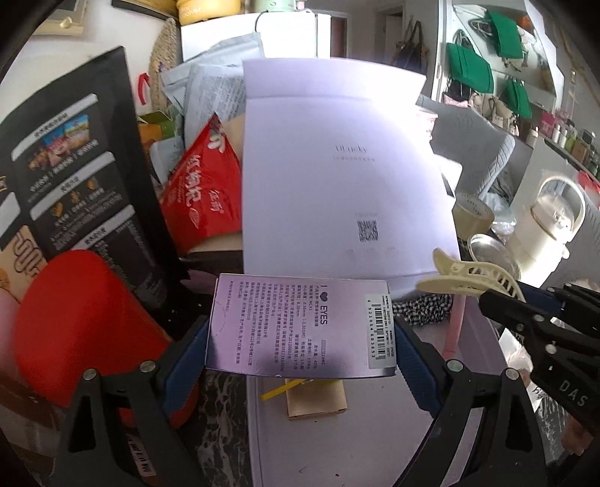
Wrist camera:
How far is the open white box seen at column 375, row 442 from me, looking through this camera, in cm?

About 13.9 cm.

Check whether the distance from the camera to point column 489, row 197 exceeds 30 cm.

yes

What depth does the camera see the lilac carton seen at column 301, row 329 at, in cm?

About 9.9 cm from the camera.

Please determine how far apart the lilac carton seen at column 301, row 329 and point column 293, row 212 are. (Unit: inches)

Best guess: 4.9 in.

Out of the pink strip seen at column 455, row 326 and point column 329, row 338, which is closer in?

That would be point column 329, row 338.

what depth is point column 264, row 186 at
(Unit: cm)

Approximately 20.2 cm.

